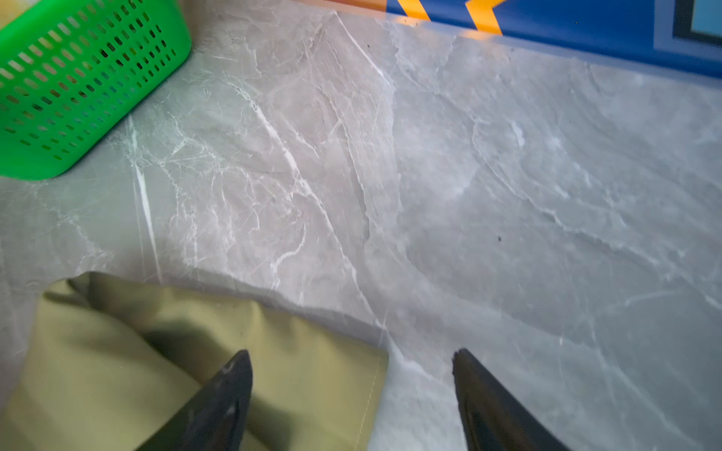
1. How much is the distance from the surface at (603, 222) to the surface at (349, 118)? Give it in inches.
8.7 in
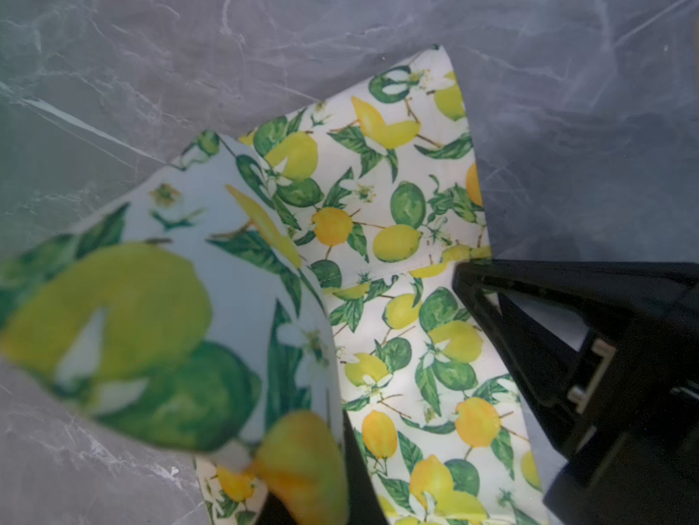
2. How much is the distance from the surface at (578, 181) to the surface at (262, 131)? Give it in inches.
6.3 in
